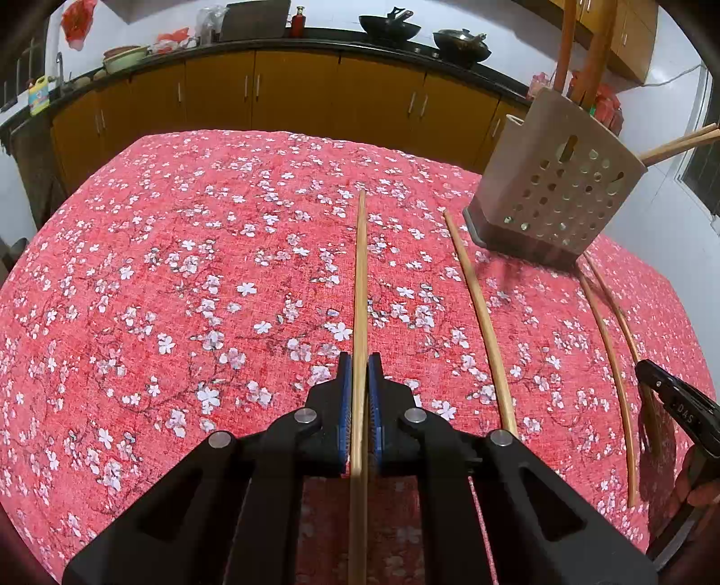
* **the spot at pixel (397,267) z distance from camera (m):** 0.178
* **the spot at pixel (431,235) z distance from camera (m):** 0.209
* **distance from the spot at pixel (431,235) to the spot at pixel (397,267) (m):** 0.053
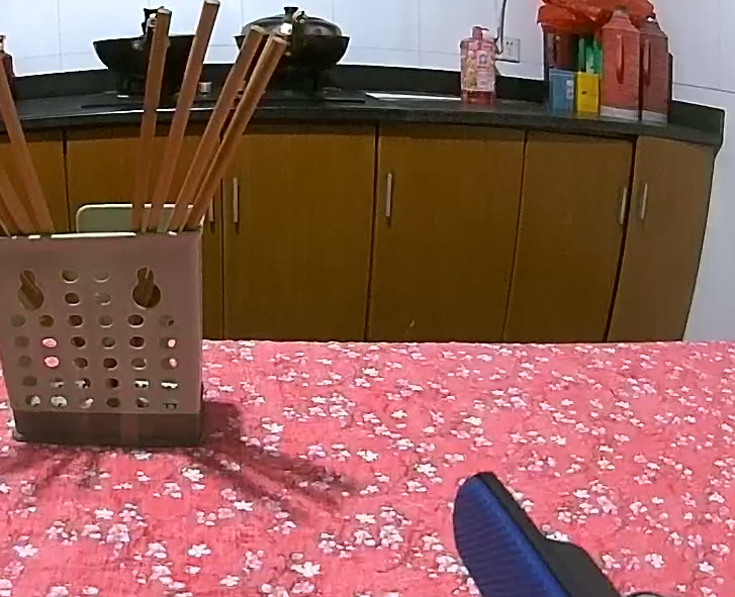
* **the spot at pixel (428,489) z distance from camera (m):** 0.362
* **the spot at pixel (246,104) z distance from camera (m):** 0.284
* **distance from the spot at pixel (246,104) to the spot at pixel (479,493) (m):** 0.230
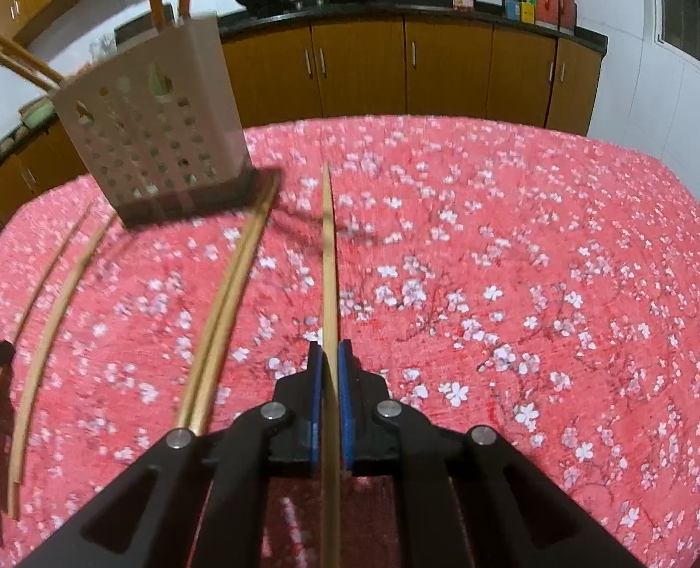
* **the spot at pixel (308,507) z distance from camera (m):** 0.093
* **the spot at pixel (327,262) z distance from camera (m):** 0.165
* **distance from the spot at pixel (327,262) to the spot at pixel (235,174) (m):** 0.099
